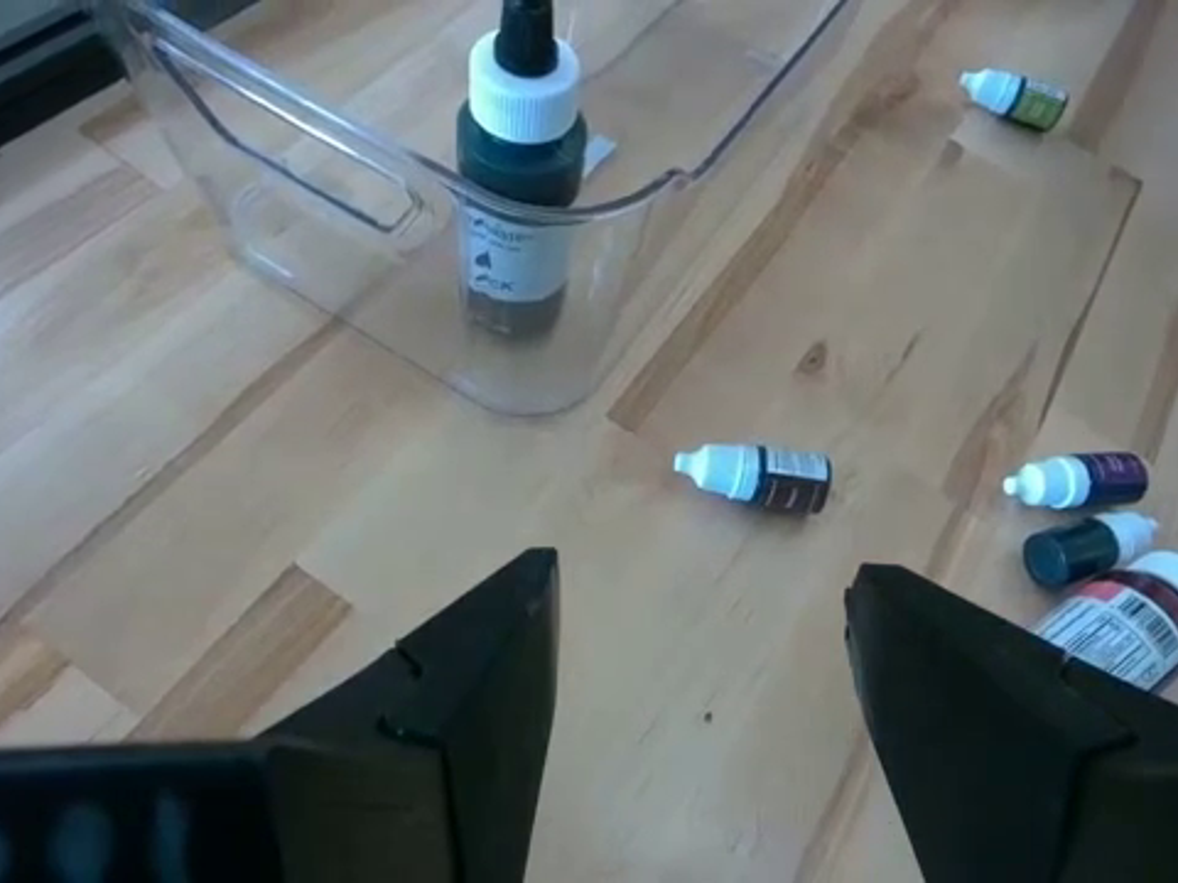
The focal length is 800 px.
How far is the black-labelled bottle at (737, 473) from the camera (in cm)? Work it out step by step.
Actual size ≈ 4.9 cm
Endpoints: (674, 465), (830, 487)
Size in the image = √((830 − 674)² + (487 − 465)²) = 158 px
Depth = focal length × actual size / size in the image = 800 × 4.9 / 158 = 24.8 cm
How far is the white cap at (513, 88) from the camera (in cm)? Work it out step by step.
Actual size ≈ 2.6 cm
Endpoints: (470, 86), (578, 92)
Size in the image = √((578 − 470)² + (92 − 86)²) = 108 px
Depth = focal length × actual size / size in the image = 800 × 2.6 / 108 = 19.3 cm
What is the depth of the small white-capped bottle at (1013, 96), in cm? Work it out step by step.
Actual size ≈ 4.9 cm
Endpoints: (963, 76), (1061, 115)
Size in the image = √((1061 − 963)² + (115 − 76)²) = 105 px
Depth = focal length × actual size / size in the image = 800 × 4.9 / 105 = 37.3 cm
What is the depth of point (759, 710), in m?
0.230
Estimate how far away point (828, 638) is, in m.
0.244
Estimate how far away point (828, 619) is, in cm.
24.7
